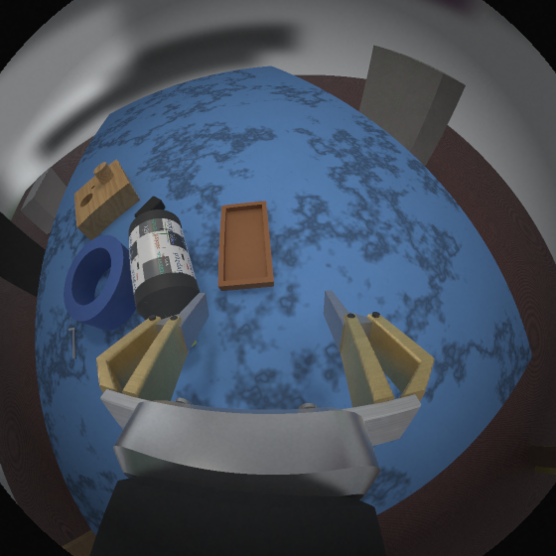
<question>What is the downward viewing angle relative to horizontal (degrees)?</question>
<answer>roughly 66°</answer>
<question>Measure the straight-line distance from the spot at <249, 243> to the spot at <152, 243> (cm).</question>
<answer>roughly 11.2 cm</answer>
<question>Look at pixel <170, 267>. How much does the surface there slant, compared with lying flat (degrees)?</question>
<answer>roughly 37°</answer>
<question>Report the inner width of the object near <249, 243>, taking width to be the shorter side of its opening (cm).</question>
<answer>roughly 4.7 cm</answer>
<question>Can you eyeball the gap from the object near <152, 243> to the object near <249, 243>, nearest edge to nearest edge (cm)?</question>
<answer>roughly 2.1 cm</answer>
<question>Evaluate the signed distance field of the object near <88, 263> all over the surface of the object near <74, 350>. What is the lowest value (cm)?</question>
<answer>roughly 3.2 cm</answer>
